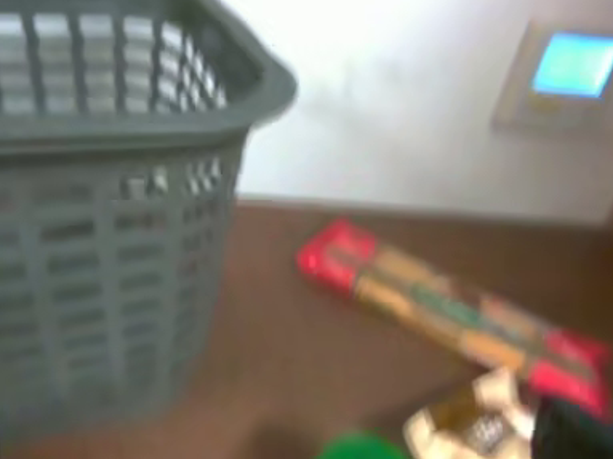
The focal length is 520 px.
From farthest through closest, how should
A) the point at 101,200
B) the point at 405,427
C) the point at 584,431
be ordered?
the point at 405,427, the point at 101,200, the point at 584,431

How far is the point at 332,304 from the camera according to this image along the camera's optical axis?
21.92 inches

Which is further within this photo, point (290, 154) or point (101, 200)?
point (290, 154)

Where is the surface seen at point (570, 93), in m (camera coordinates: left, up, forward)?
(-0.316, 0.164, 0.646)

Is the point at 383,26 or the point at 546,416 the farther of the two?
the point at 383,26

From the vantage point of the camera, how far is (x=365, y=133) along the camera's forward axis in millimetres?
657

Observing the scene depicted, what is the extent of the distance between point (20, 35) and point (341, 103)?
13.89 inches

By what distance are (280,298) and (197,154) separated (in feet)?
1.061

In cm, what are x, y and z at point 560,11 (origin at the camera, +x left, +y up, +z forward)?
(-27.8, 24.0, 59.0)

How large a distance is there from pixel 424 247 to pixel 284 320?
0.236 m

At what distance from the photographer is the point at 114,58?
1.513ft

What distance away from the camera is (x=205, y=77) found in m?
0.390

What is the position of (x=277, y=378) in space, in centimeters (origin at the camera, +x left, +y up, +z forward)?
(2.7, -13.4, 46.6)

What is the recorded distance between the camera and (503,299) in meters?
0.609

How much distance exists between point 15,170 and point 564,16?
1.950 feet

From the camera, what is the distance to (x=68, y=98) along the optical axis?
0.464 metres

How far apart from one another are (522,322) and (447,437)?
0.575 feet

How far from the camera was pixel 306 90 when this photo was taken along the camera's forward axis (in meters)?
0.615

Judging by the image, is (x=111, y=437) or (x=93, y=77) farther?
(x=93, y=77)

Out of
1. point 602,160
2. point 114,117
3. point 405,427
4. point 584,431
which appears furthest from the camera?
point 602,160

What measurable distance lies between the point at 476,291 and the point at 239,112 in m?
0.398

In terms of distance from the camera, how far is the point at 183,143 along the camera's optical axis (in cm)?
22.7

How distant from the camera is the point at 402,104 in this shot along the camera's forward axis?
63.9cm
